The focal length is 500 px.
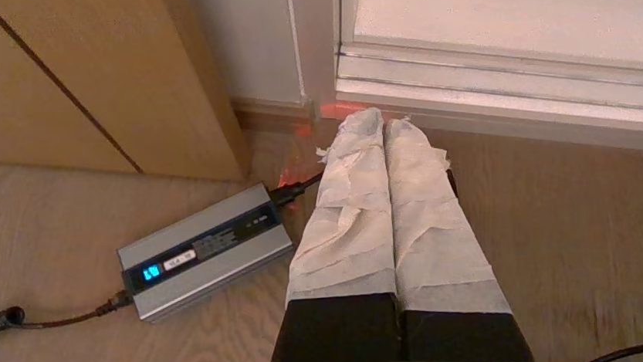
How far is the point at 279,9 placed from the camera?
560mm

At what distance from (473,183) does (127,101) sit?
50.7 cm

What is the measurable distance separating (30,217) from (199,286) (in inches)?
12.06

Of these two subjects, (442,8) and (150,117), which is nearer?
(150,117)

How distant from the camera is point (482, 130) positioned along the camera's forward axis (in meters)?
0.795

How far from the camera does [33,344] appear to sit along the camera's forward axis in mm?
715

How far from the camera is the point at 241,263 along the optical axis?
692 millimetres

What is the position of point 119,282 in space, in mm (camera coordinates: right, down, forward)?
(-293, 146, 737)

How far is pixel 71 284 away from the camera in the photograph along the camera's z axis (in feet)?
2.420

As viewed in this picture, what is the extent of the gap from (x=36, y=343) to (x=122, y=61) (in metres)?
0.468

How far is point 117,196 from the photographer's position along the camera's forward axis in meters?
0.780

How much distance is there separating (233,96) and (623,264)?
620mm

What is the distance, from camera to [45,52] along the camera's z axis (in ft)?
1.529

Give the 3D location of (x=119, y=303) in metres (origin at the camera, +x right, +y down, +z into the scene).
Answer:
(-0.281, 0.169, 0.710)

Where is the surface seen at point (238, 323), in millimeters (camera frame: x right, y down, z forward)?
(-118, 200, 723)

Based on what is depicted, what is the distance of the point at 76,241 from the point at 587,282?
0.747m

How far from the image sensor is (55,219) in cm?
77.0

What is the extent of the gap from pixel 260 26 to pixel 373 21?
266mm

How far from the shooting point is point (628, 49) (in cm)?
77.2
